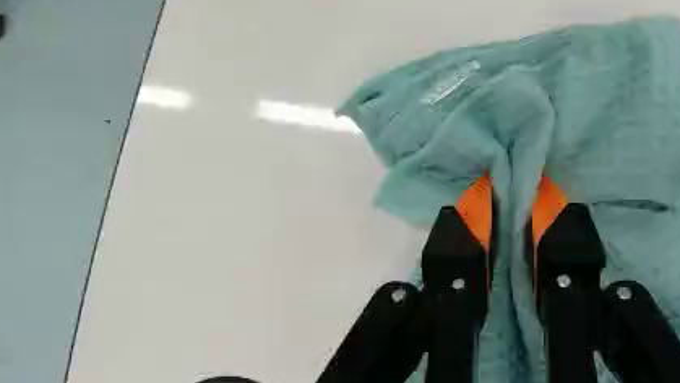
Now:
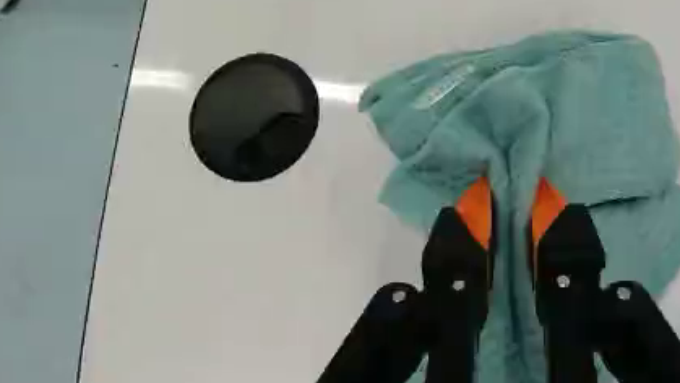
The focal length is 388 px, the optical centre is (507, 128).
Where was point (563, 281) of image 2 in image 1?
on the gripper
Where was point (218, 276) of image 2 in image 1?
out of view
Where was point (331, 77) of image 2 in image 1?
out of view
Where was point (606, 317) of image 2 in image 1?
on the gripper
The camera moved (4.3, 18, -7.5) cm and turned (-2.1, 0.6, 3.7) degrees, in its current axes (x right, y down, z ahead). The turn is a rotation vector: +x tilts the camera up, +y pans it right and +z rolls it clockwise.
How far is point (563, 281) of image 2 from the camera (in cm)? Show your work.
Same point in image 1: it moves with the camera, so can't triangulate
Depth ~ 12.7 cm
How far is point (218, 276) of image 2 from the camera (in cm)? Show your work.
Same point in image 1: out of view, so can't triangulate
Depth ~ 25.3 cm
